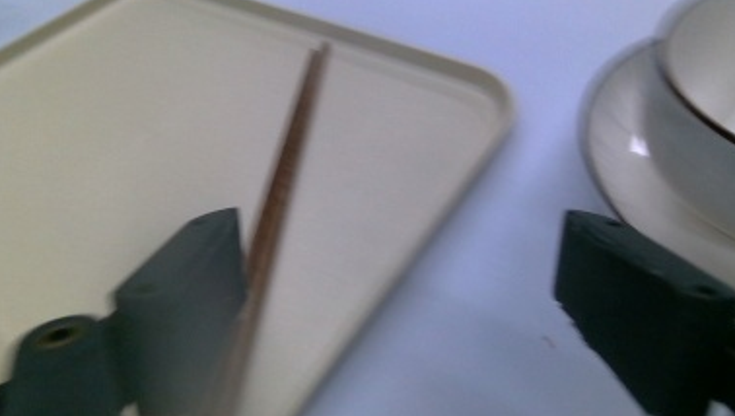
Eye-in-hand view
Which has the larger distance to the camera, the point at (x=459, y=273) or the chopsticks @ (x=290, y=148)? Probably the chopsticks @ (x=290, y=148).
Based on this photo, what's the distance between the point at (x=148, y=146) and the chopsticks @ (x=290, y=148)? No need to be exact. Roughly 9 centimetres.
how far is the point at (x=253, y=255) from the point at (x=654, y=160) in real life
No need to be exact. About 17 centimetres, straight-line.
